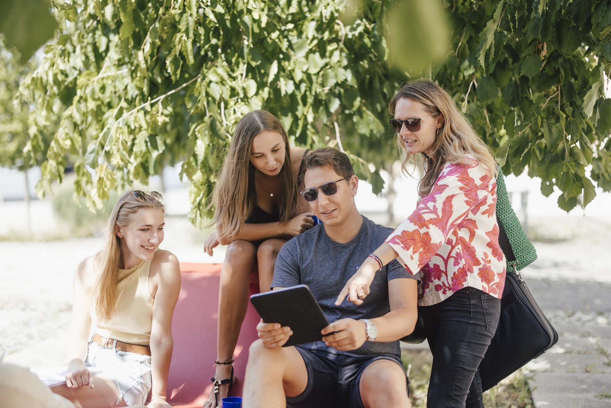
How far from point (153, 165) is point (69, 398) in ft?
6.17

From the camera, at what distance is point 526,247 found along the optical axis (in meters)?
2.25

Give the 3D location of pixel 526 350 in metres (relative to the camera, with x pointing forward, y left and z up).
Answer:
(2.22, -0.83, -0.55)

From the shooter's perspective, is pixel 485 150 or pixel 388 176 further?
pixel 388 176

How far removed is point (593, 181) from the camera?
4148 millimetres

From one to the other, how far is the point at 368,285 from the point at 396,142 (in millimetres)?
1093

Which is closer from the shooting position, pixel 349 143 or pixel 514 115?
pixel 514 115

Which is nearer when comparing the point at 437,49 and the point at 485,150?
the point at 437,49

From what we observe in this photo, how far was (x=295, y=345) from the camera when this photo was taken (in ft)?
7.68

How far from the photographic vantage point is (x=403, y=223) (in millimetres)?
1993

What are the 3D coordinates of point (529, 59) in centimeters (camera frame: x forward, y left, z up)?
(275, -104, 67)

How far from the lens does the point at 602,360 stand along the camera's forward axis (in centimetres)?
444

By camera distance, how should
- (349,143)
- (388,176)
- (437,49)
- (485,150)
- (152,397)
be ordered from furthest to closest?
(388,176) → (349,143) → (152,397) → (485,150) → (437,49)

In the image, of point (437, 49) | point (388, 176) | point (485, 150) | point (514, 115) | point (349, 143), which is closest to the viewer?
point (437, 49)

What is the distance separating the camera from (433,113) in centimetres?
215

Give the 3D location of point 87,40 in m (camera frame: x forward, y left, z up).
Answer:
(4.59, 1.69, 1.27)

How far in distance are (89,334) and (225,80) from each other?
5.89 feet

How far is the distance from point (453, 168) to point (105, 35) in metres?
3.10

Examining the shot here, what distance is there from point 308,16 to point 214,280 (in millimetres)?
2074

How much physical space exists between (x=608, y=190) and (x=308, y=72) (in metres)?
1.99

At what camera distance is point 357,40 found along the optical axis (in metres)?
4.11

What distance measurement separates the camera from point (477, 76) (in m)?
3.36

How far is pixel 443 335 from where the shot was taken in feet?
7.00
